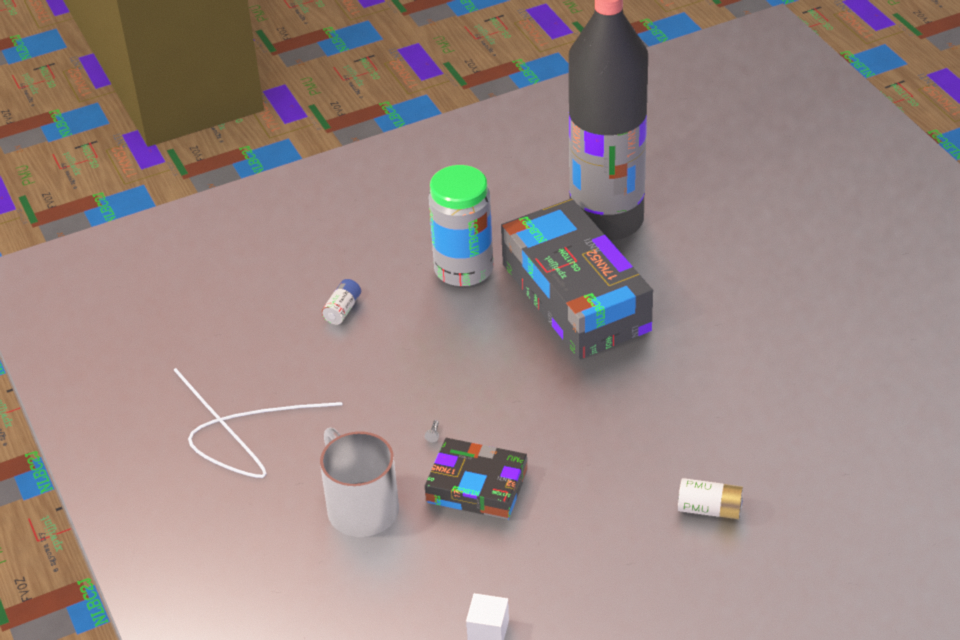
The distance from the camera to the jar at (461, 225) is 6.7 ft.
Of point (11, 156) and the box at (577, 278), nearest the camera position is the box at (577, 278).
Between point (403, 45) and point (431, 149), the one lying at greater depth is point (403, 45).
